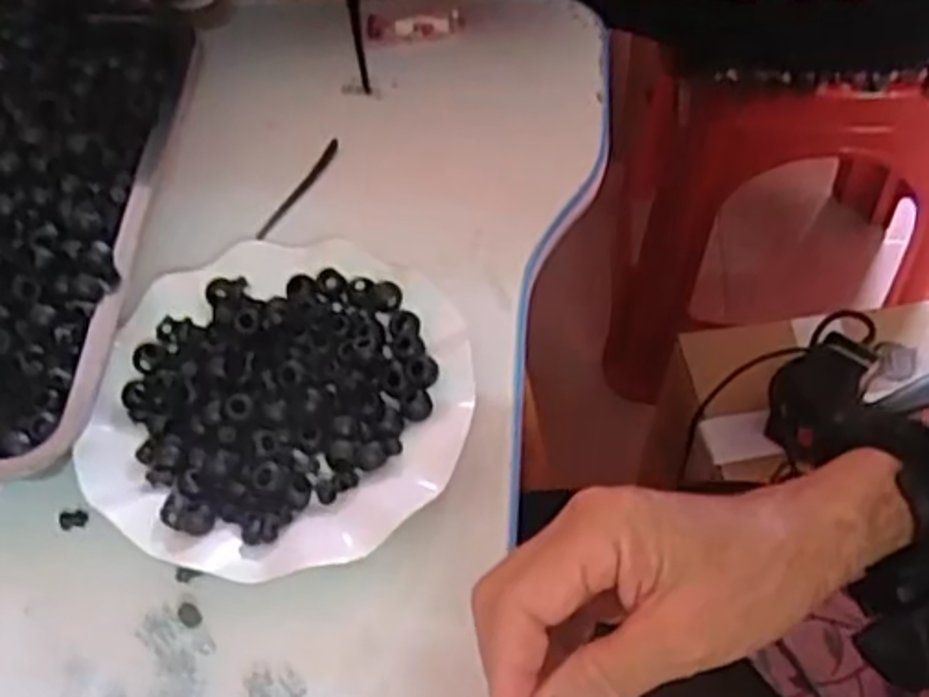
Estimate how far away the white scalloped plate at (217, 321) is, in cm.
49.2
